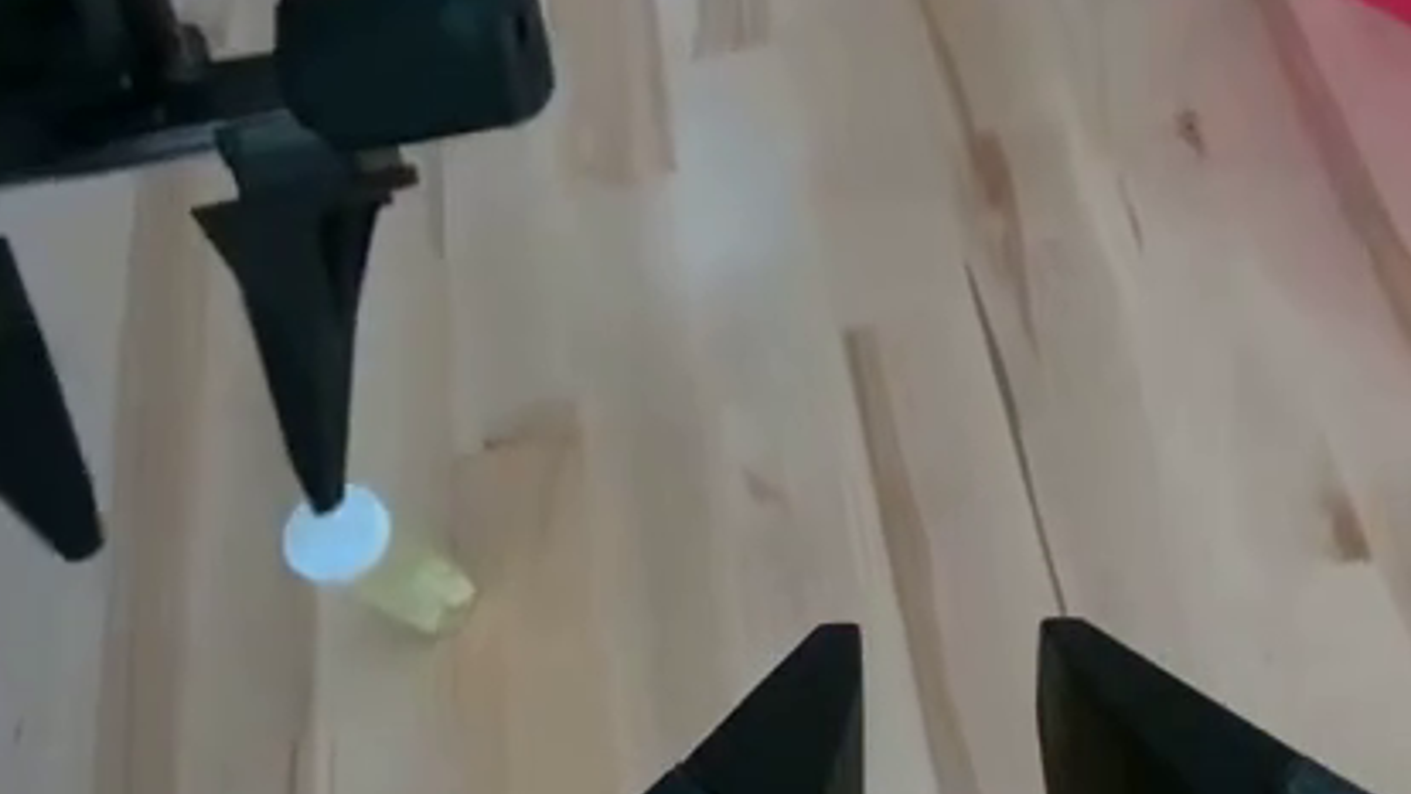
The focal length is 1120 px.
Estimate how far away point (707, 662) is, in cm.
31.9
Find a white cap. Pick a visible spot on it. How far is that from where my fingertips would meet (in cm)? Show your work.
Where the fingertips would meet: at (975, 684), depth ≈ 10.9 cm
White cap: at (332, 543), depth ≈ 28.2 cm
Forward = object depth - fingertip depth = 28.2 - 10.9 = 17.3 cm
Right of the fingertips ≈ -14.7 cm
Down from the fingertips ≈ -0.6 cm
Distance = √(forward² + right² + down²) = √(17.3² + (-14.7)² + (-0.6)²) = 22.7 cm
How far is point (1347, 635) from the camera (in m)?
0.298
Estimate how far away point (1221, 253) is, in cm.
34.8
